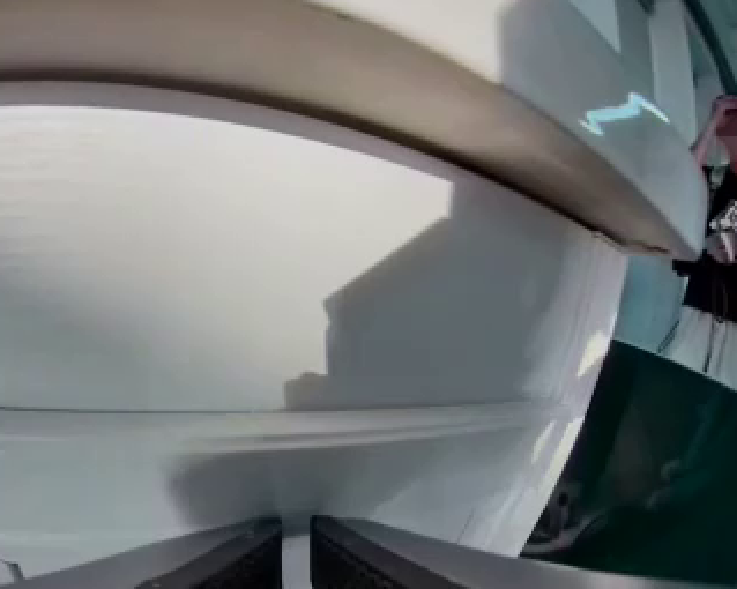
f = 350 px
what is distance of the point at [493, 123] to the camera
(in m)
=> 0.099
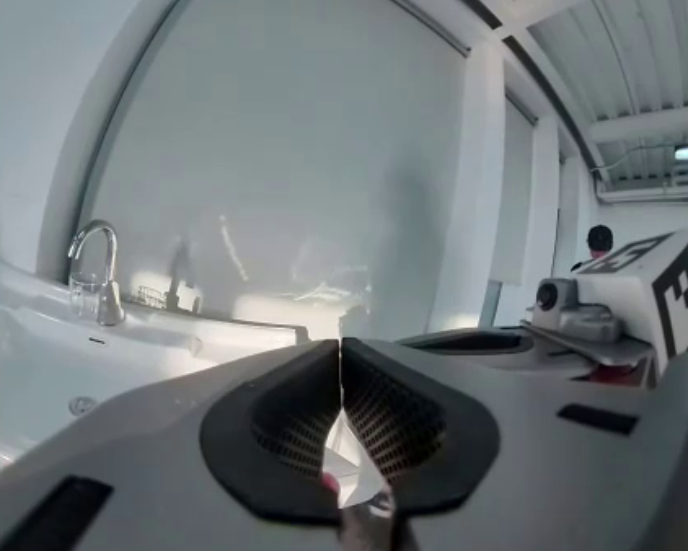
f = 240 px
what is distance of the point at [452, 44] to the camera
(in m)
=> 1.015
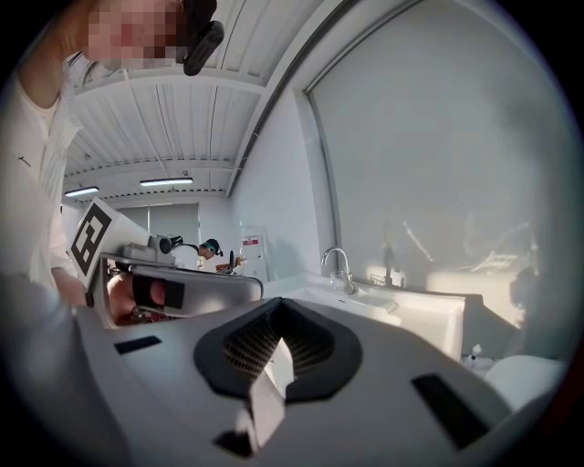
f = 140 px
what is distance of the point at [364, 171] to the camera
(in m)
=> 0.704
